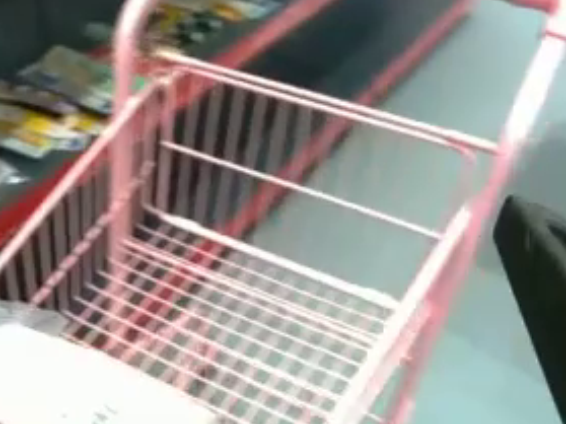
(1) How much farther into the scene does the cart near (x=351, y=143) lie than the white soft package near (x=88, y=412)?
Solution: approx. 1.520 m
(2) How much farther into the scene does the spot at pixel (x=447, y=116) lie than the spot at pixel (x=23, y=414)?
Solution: approx. 1.673 m
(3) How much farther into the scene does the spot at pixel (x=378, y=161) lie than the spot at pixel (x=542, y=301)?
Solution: approx. 1.805 m
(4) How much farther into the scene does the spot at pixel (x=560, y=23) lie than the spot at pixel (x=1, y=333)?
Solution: approx. 0.160 m
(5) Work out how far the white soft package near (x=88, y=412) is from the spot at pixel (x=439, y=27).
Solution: approx. 2.104 m
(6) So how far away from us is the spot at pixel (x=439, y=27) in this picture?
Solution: approx. 2.311 m
